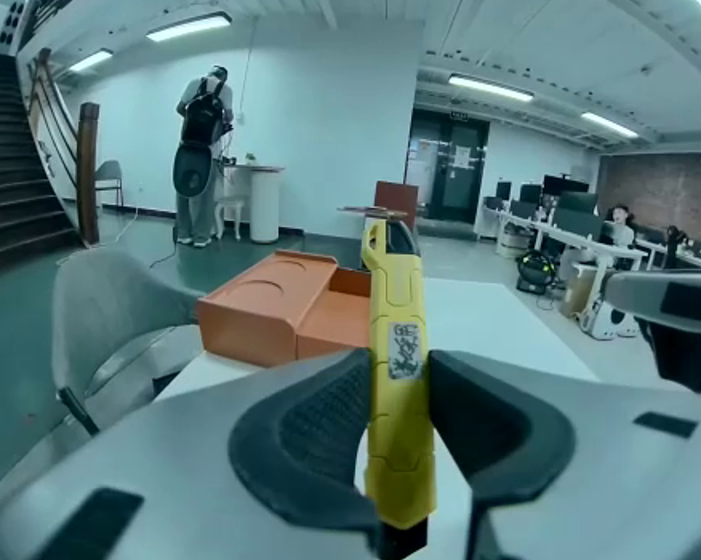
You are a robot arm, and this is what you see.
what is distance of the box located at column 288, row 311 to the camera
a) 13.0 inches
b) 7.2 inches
a)

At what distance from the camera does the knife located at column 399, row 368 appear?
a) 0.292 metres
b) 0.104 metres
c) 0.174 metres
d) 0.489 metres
b)

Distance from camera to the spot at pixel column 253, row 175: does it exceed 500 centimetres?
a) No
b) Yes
a)

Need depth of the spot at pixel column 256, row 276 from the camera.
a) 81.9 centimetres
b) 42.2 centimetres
b)

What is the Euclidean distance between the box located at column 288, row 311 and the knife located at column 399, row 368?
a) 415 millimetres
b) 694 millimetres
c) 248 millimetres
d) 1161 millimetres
c)

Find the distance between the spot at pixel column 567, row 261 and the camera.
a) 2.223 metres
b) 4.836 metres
a)

